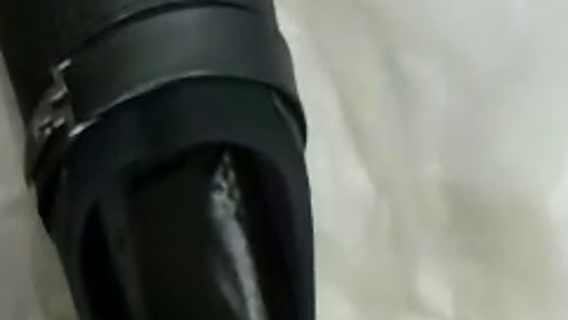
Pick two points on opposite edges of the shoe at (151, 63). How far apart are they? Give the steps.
Real size ≈ 7.8 cm
Edges: (15, 94), (280, 35)
Apparent size = √((280 − 15)² + (94 − 35)²) = 271 px
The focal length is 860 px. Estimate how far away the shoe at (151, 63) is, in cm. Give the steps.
Depth = focal length × real size ÷ apparent size = 860 × 7.8 ÷ 271 = 24.8 cm
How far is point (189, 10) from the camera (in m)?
0.223
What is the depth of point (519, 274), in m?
0.265
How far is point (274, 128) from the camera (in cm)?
22.4
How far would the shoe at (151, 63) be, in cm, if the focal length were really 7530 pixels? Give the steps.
Depth = focal length × real size ÷ apparent size = 7530 × 7.8 ÷ 271 = 216.7 cm
